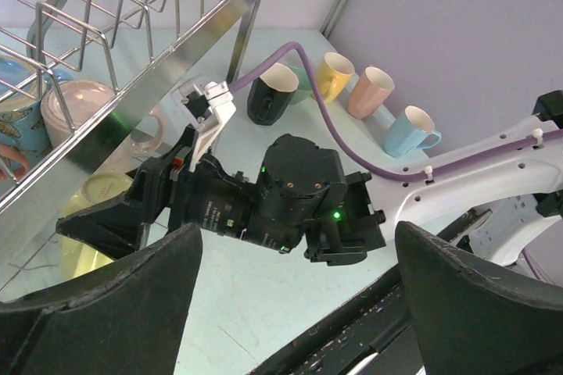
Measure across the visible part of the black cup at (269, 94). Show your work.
Actual size ≈ 12.8 cm
Edges: (255, 123), (285, 65)
Size in the image = sqrt((285 - 255)^2 + (123 - 65)^2) = 65 px
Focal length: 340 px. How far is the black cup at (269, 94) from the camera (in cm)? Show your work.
Depth = focal length * actual size / size in the image = 340 * 12.8 / 65 = 67.0 cm
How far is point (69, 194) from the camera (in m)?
0.137
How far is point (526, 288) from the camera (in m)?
0.074
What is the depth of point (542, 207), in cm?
36.3
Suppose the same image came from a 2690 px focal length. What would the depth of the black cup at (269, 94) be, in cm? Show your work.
Depth = focal length * actual size / size in the image = 2690 * 12.8 / 65 = 529.7 cm
